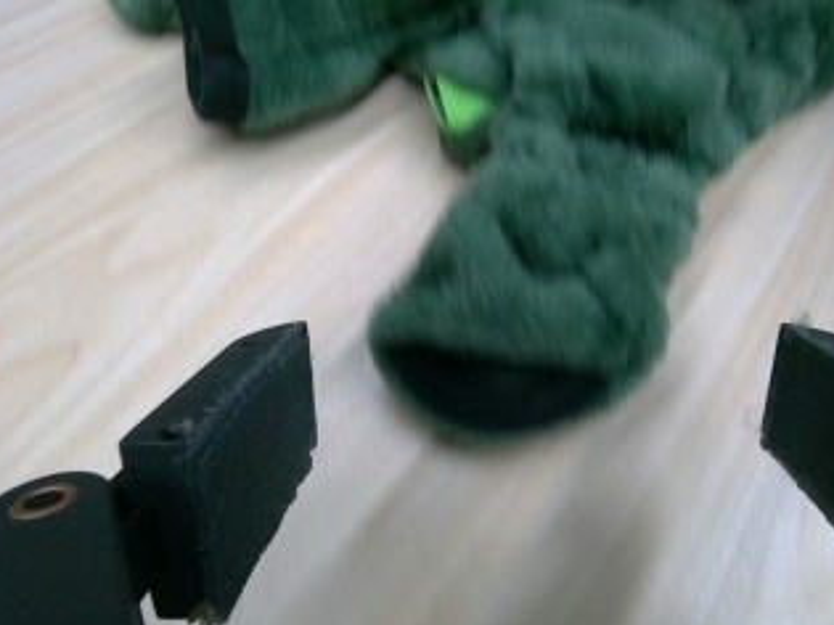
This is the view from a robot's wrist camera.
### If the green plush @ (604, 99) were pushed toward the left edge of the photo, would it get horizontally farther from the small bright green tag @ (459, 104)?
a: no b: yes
a

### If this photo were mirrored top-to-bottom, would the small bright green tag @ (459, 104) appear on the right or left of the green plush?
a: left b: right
a

